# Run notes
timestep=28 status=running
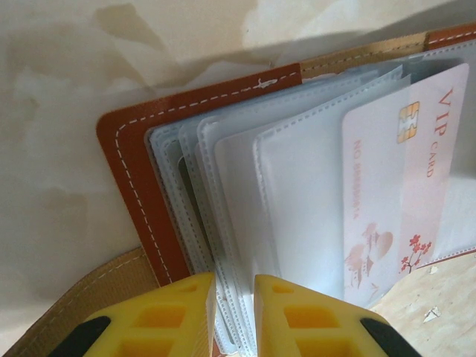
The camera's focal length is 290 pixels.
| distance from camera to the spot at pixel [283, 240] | 3.5 in. |
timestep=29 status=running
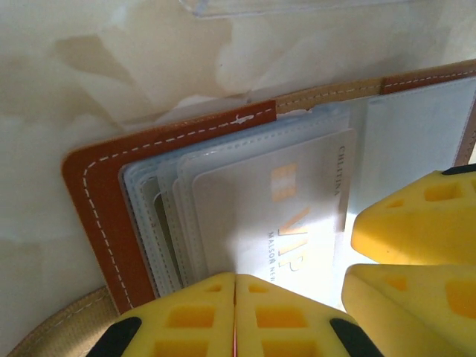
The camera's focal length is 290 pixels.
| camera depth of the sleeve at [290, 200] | 3.5 in. |
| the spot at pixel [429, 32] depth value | 4.5 in. |
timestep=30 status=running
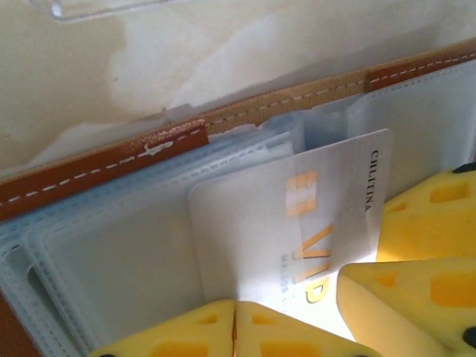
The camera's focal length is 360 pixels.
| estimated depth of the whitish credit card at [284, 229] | 3.5 in. |
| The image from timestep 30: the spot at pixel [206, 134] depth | 3.0 in. |
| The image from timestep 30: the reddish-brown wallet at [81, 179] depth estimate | 2.6 in. |
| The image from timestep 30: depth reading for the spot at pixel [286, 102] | 3.3 in. |
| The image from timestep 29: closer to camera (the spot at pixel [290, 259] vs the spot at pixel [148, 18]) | The spot at pixel [148, 18]. |
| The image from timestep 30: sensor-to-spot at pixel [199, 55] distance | 2.9 in. |
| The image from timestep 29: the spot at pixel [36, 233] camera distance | 2.7 in. |
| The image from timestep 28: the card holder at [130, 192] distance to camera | 3.1 in. |
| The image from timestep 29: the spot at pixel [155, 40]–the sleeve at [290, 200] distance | 2.2 in. |
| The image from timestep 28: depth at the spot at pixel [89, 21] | 2.5 in. |
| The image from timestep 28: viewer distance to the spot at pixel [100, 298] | 3.4 in. |
